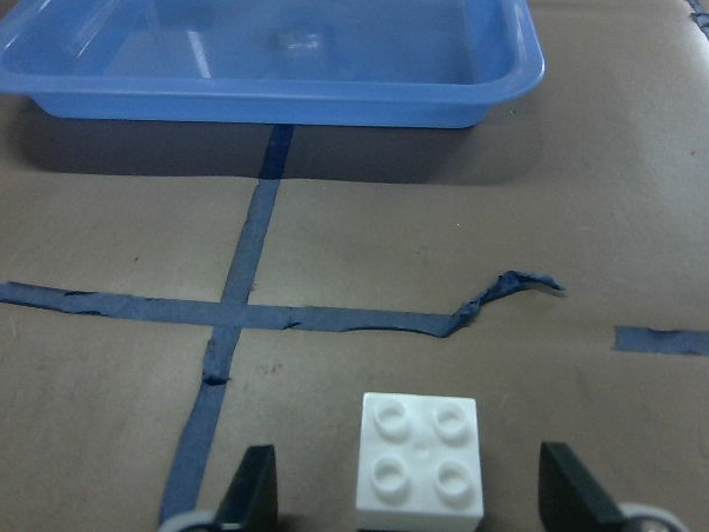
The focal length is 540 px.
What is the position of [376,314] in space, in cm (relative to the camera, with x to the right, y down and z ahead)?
(0.8, 1.8, 19.5)

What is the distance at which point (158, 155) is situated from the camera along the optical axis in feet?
0.831

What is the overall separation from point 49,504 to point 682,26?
1.305 ft

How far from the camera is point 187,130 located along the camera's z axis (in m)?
0.266

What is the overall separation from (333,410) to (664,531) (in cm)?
9.7

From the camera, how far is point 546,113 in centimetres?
27.0

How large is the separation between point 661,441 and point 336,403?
100mm

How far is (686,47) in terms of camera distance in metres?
0.311

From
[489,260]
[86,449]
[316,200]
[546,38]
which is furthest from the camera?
[546,38]

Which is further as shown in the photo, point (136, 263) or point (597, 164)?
point (597, 164)

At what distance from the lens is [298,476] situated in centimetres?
15.9

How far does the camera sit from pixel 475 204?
230 millimetres

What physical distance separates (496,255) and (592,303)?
0.127ft

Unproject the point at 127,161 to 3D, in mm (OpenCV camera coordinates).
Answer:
(-104, -48, 251)

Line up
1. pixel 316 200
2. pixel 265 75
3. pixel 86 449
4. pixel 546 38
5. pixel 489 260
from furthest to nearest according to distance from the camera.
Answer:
1. pixel 546 38
2. pixel 265 75
3. pixel 316 200
4. pixel 489 260
5. pixel 86 449

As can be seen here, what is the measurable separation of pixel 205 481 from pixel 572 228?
16.5 cm

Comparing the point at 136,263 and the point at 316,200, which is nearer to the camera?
the point at 136,263

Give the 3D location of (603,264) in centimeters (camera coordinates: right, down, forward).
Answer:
(9.6, -0.1, 20.8)

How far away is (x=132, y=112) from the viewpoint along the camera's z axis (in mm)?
260

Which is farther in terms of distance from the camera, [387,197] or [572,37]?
[572,37]

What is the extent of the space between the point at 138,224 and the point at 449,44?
20.2cm

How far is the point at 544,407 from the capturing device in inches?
6.71

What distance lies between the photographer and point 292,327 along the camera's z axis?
19.2 cm
